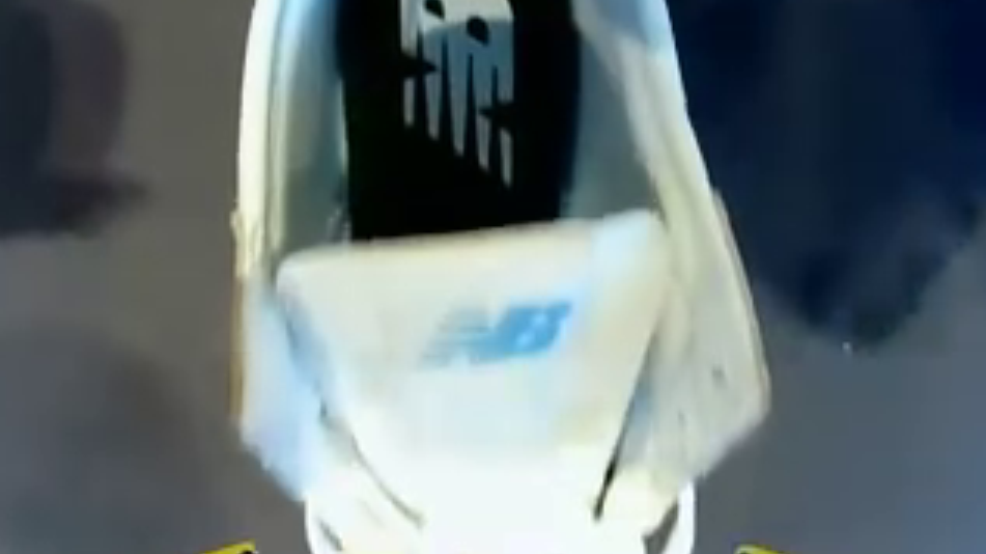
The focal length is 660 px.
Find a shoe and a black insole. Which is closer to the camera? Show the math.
Shoe: pixel (499, 350), depth ≈ 11.6 cm
Black insole: pixel (458, 35), depth ≈ 15.2 cm
Depths: 11.6 < 15.2
Closer: shoe
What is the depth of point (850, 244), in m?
0.22
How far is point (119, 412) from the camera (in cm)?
23.1
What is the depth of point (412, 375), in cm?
12.0
